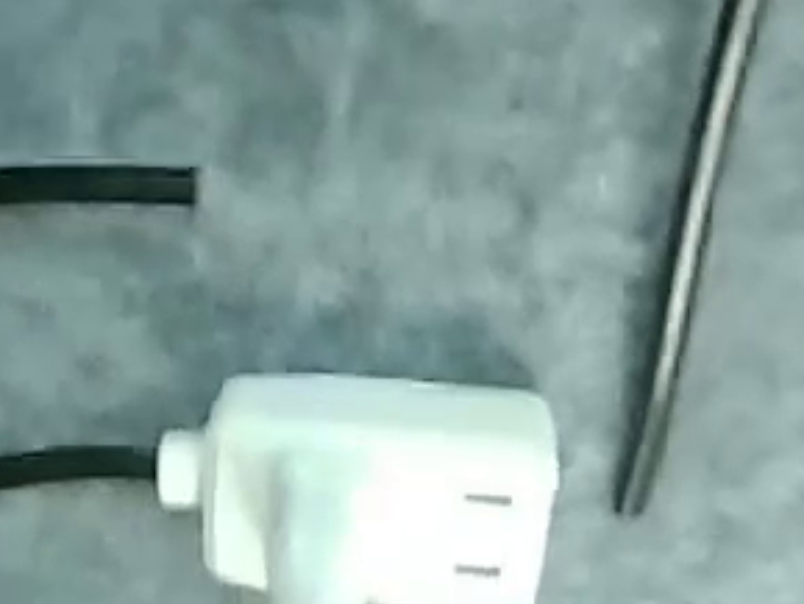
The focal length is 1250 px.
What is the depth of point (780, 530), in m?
0.196
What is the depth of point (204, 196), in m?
0.171
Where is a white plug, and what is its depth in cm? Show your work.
Location: (346, 491)
Opposite edges: (216, 575), (549, 413)
Span in the image = sqrt((549 - 216)^2 + (575 - 413)^2) = 370 px
True span: about 5.3 cm
Distance from the camera = focal length * true span / span in the image = 1250 * 5.3 / 370 = 17.9 cm
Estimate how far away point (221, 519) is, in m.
0.175
